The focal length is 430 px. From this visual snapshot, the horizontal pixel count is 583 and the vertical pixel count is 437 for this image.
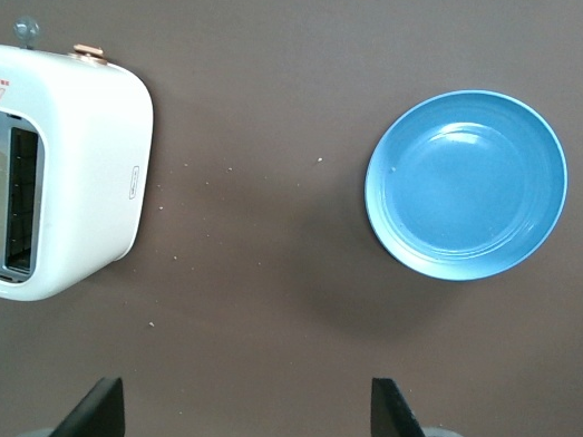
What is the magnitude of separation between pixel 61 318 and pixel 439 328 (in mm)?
492

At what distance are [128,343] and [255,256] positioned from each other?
22.0 centimetres

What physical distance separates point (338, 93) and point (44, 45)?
1.127 feet

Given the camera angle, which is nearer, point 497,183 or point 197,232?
point 497,183

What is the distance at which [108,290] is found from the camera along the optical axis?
0.554 metres

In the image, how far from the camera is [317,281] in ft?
1.701

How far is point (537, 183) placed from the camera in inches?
17.75

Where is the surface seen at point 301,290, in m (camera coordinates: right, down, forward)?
(0.012, 0.087, 0.523)

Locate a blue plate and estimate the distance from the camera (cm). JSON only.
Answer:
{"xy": [467, 185], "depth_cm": 46.7}

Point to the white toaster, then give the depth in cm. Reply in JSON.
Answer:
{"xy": [73, 165], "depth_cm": 35.6}

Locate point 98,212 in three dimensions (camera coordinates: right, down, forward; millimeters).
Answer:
(-187, -6, 410)

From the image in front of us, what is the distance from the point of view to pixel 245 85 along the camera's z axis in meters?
0.475

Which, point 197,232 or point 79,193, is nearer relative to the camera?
point 79,193

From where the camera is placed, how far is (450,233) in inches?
18.86

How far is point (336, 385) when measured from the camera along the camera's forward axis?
54.7 centimetres

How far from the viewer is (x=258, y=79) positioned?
472mm

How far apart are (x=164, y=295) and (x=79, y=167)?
9.19 inches

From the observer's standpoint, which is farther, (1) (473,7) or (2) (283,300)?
(2) (283,300)

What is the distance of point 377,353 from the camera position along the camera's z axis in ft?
1.742
